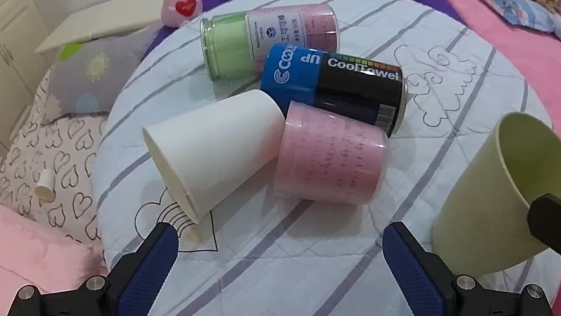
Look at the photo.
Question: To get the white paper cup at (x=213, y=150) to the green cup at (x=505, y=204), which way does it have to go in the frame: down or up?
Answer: Down.

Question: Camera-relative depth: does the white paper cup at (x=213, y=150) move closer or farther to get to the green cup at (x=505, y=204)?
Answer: Closer.

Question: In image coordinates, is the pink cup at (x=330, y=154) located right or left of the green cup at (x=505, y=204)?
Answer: Left.

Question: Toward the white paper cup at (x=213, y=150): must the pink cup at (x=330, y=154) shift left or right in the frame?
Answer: Left.

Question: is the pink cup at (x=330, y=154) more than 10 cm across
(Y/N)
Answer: N.

